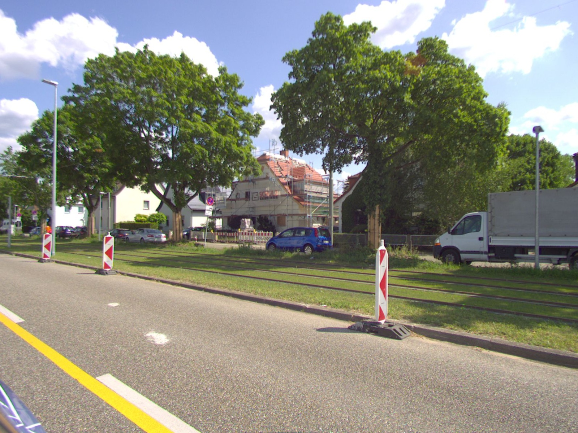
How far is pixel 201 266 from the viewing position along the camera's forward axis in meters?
14.2

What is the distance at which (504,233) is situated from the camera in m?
12.9

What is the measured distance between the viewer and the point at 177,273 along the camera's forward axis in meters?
11.8

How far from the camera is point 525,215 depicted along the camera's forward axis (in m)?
12.5

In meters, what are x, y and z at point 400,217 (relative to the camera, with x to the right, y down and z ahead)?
(8.06, 0.08, 25.97)

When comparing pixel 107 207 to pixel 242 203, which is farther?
pixel 107 207

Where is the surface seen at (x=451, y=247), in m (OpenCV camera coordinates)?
(6.42, 1.21, 14.24)

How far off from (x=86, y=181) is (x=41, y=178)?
28.8 feet

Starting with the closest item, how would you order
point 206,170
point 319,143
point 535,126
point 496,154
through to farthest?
point 535,126
point 496,154
point 319,143
point 206,170

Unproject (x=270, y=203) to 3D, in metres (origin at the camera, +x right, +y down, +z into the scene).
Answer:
(-1.93, -1.37, 38.48)

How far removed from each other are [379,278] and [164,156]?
76.9 ft

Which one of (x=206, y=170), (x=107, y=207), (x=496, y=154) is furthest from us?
(x=107, y=207)

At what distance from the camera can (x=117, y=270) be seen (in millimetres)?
12166

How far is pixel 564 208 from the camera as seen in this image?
1182cm

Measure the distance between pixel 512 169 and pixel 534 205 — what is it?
30.7 ft

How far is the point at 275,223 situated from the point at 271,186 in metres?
4.01

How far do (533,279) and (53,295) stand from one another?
482 inches

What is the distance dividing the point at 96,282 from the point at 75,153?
113 ft

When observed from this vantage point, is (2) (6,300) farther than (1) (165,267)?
No

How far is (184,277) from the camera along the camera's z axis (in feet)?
34.6

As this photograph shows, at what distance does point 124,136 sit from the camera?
24.4 meters

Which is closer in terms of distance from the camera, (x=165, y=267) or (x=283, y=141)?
(x=165, y=267)

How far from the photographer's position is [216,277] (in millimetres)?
10915
